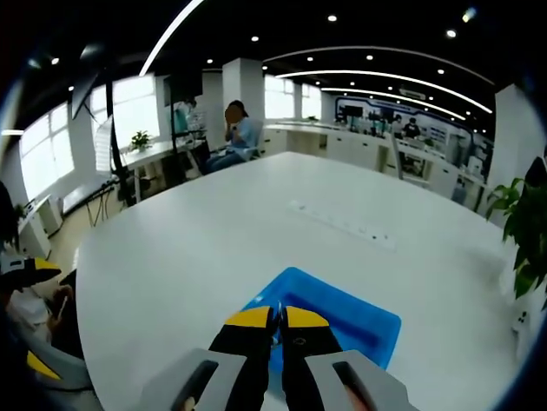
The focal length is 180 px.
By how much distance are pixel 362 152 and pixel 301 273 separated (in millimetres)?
2479

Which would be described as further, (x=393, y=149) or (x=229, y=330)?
(x=393, y=149)

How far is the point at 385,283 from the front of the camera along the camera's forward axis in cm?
25.2

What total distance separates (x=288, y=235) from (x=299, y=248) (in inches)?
1.82

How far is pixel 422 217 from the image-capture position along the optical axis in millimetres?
432

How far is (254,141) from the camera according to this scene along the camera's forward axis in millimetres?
2104

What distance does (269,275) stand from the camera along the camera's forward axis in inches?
11.33

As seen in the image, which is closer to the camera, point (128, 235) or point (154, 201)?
point (128, 235)

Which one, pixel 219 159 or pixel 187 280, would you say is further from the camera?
pixel 219 159

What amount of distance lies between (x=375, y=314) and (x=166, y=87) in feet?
6.68

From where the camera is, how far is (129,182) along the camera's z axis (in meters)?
1.55

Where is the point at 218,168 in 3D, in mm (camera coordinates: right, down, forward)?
(-617, -423, 1968)

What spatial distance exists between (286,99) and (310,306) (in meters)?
6.26

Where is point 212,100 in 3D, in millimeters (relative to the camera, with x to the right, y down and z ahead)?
(-1529, -2658, 3883)

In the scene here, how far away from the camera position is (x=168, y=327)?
187mm

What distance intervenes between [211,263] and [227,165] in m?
1.82

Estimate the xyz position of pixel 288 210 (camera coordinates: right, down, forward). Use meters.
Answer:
(0.039, 0.014, 0.473)

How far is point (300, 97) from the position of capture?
17.920 feet

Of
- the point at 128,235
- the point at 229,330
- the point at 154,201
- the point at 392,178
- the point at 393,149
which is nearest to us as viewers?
the point at 229,330

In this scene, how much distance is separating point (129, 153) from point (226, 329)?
3.40 meters

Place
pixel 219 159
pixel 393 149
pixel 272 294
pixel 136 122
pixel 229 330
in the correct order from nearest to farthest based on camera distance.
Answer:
1. pixel 229 330
2. pixel 272 294
3. pixel 393 149
4. pixel 219 159
5. pixel 136 122

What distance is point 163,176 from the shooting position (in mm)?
2379

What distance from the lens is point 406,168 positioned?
3.71 meters
